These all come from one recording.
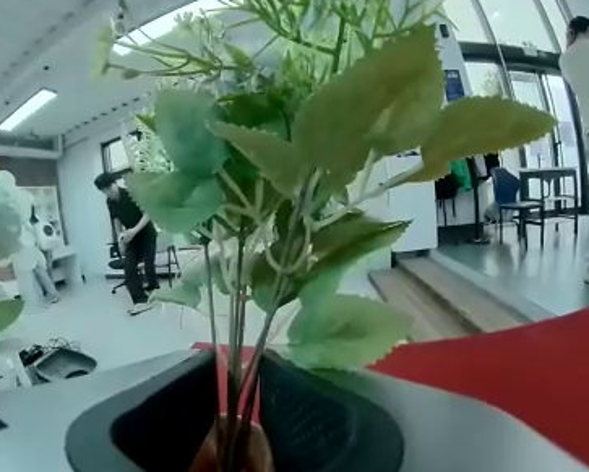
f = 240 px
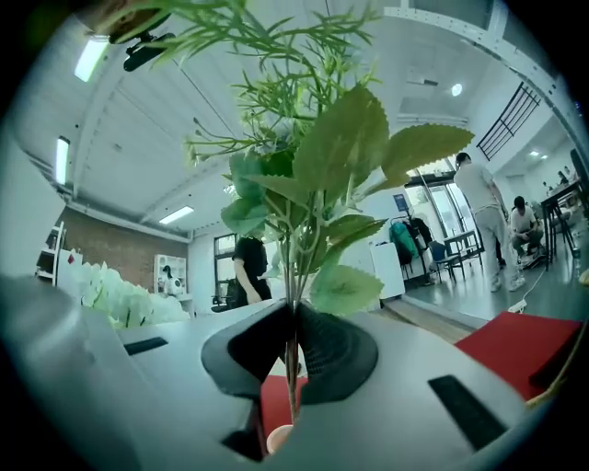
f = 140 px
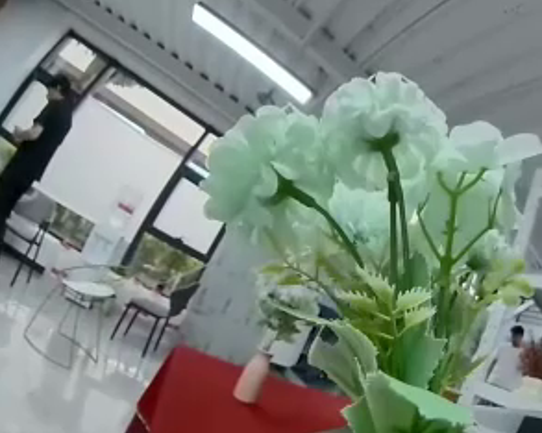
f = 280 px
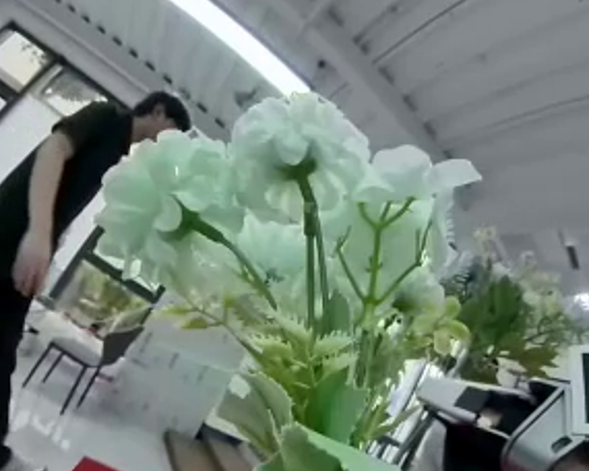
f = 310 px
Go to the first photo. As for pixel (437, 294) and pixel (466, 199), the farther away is pixel (466, 199).
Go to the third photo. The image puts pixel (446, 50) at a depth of 1.61 m.
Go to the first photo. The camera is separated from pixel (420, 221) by 2.56 m.
